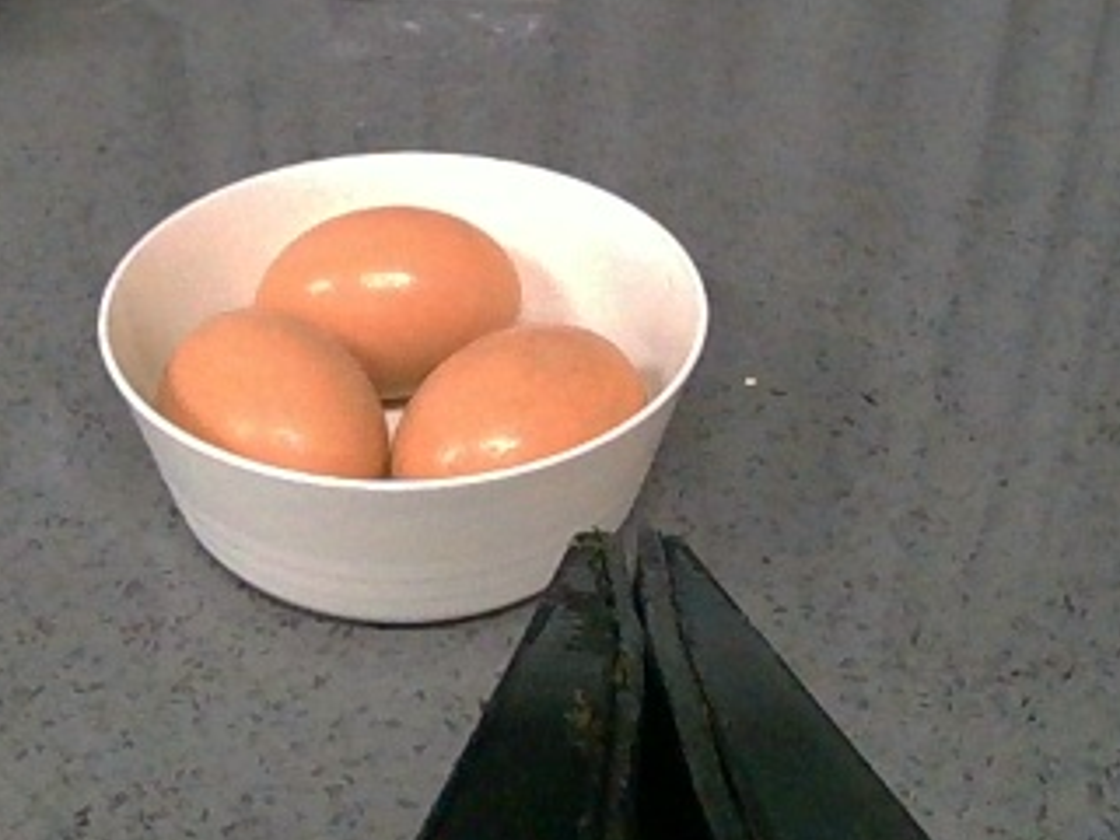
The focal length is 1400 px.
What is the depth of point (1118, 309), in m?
0.360
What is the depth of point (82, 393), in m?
0.324
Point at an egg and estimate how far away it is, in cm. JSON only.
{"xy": [523, 393], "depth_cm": 25.3}
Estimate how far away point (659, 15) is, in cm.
54.3
